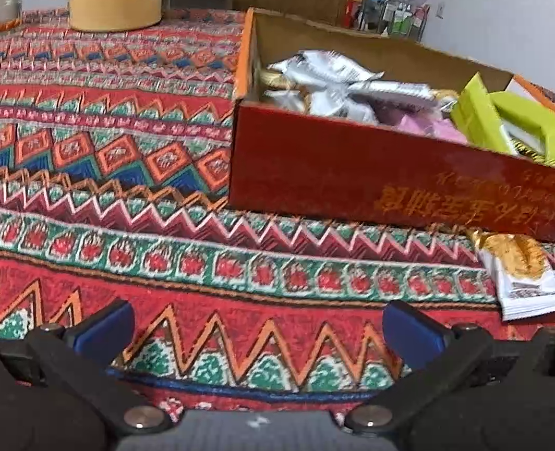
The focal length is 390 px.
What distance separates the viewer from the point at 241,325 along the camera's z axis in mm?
174

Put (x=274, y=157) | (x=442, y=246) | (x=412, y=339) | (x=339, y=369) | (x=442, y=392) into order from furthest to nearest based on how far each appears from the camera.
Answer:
(x=442, y=246) → (x=274, y=157) → (x=339, y=369) → (x=412, y=339) → (x=442, y=392)

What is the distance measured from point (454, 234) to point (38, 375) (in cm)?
25.0

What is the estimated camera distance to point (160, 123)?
0.943ft

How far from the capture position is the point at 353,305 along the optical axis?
193 millimetres

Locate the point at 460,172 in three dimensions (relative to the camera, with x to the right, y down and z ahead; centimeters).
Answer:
(10.8, -3.0, 21.0)

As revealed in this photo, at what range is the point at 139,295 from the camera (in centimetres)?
17.5

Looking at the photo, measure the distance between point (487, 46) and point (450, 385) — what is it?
1633mm

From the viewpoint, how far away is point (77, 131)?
0.265m

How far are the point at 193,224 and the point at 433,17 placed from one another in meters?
2.037

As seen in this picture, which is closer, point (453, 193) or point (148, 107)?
point (453, 193)

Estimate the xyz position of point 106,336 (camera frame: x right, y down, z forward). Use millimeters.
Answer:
(-55, 37, 114)

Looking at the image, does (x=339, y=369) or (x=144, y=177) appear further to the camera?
(x=144, y=177)

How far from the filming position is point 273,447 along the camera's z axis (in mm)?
55

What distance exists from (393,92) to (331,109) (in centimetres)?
5.1

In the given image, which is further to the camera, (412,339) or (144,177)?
(144,177)

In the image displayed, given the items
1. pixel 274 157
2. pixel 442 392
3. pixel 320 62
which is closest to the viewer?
pixel 442 392

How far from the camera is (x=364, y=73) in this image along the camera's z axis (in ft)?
0.944

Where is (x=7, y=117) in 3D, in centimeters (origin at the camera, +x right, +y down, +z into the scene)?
(-22.7, -9.0, 26.2)

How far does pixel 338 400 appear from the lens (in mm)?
154

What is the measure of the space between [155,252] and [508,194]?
0.219 metres

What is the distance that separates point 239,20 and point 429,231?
18.46 inches

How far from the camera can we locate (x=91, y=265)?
18.1cm
